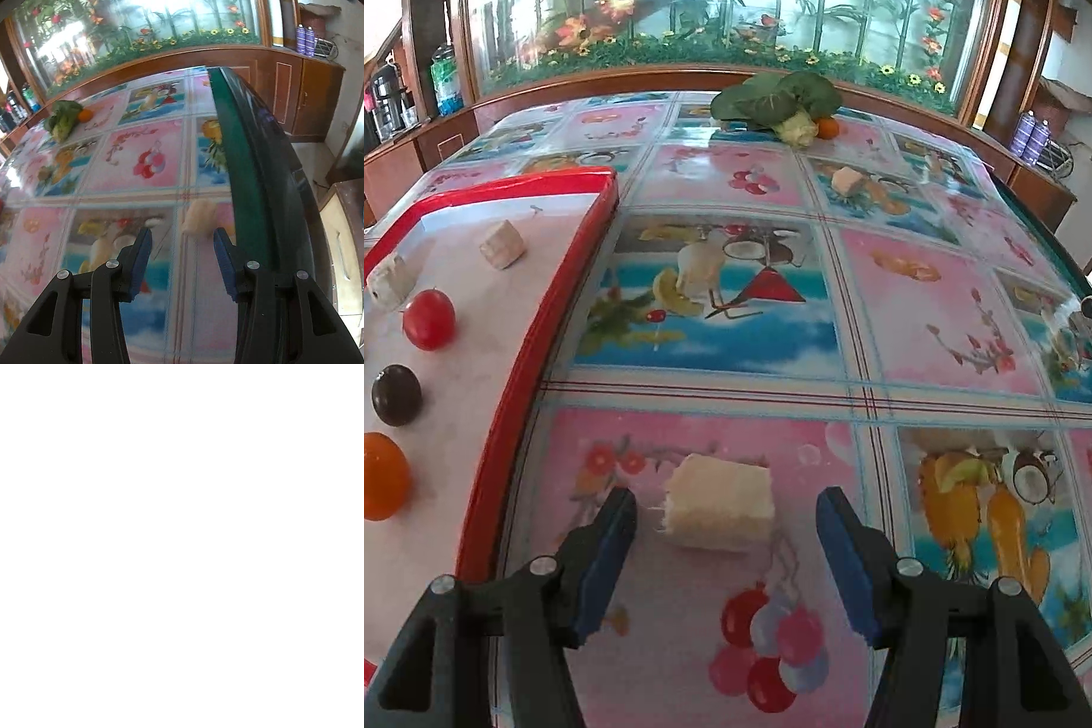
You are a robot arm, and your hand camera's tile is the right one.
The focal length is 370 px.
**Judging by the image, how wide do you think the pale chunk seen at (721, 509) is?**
I'd estimate 3.4 cm.

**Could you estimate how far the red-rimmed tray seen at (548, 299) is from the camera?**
I'd estimate 13.0 cm.

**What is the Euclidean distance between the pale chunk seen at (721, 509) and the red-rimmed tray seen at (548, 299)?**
10.3 cm

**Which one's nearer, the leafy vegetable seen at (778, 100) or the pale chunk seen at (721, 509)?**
The pale chunk is closest.

